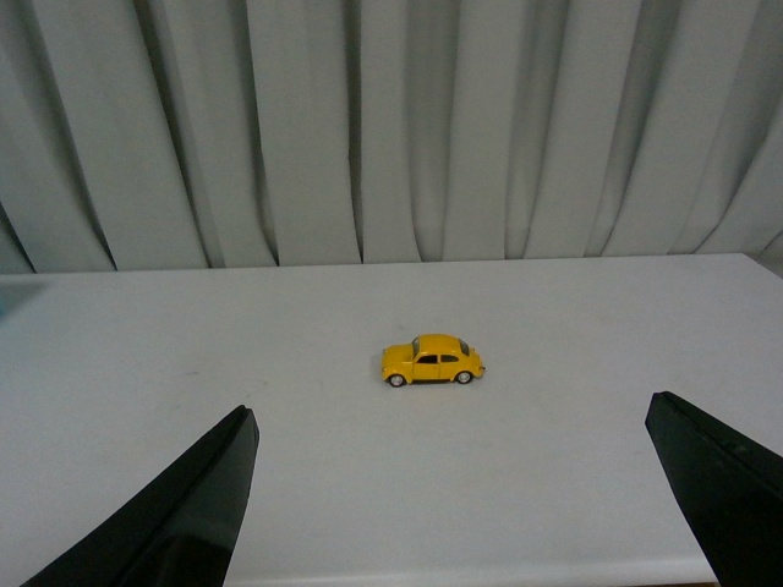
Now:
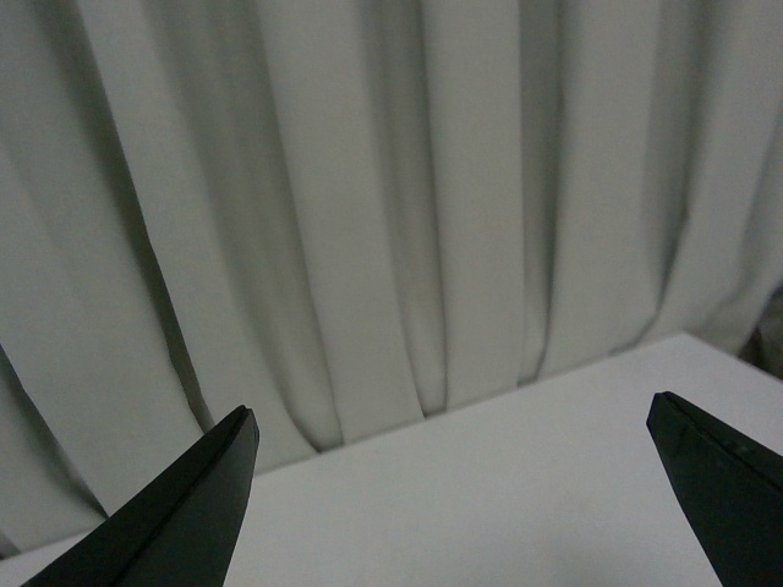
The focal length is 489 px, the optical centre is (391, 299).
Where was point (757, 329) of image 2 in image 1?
out of view
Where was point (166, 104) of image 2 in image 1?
out of view
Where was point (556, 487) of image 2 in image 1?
hidden
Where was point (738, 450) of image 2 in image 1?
on the gripper
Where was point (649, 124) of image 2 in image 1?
out of view
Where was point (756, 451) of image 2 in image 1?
on the gripper
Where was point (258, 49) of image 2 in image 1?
out of view
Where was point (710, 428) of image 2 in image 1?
on the gripper
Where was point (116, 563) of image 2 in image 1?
on the gripper
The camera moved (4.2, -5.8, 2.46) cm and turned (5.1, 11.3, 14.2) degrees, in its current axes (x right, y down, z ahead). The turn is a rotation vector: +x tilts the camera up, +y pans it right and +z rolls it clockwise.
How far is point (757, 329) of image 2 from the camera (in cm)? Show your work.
Same point in image 1: out of view, so can't triangulate
Depth by eye ≈ 70.2 cm
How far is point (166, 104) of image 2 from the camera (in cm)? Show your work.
Same point in image 1: out of view, so can't triangulate
Depth by eye ≈ 33.6 cm
